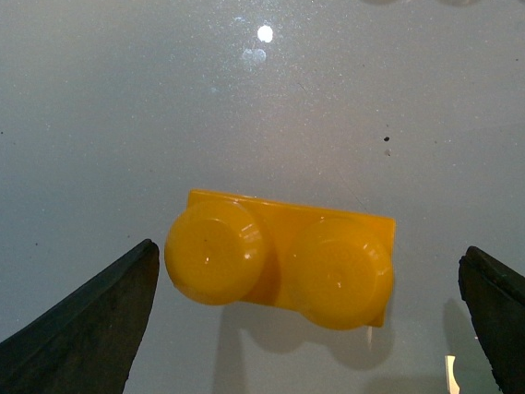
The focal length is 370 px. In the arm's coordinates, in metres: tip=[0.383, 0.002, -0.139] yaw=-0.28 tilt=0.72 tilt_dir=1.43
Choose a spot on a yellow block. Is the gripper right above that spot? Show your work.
Yellow block: pixel (280, 260)
Where the gripper would land: (306, 255)
Gap right in the picture ≈ -0.007 m
Gap up in the picture ≈ -0.002 m
Picture right, in the arm's axes = (cos(yaw), sin(yaw)) = (cos(-0.28), sin(-0.28)) = (0.961, -0.276)
Picture up, in the arm's axes = (-sin(yaw), cos(yaw)) = (0.276, 0.961)
Move = gap right × picture right + gap up × picture up = -0.007 × (0.961, -0.276) + (-0.002) × (0.276, 0.961) = (-0.007, 0.000) m
New position = tip + move = (0.383, 0.002) + (-0.007, 0.000) = (0.376, 0.002) m
Length of the move = √((-0.007)² + 0.000²) = 0.007 m
Lined up (within 0.02 m)? 0.007 < 0.02, so yes
